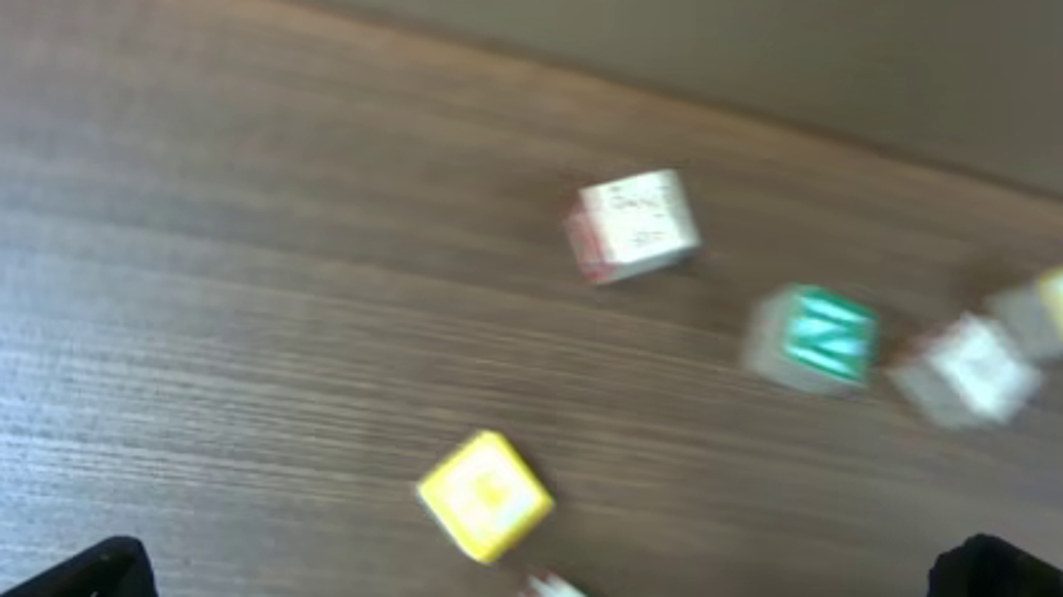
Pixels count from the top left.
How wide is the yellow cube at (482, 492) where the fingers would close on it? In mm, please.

Approximately 31 mm.

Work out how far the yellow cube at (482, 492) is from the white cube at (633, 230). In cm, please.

Around 10.3 cm.

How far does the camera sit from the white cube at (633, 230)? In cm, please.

Approximately 28.8 cm.

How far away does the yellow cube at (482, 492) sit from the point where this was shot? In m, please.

0.255 m.

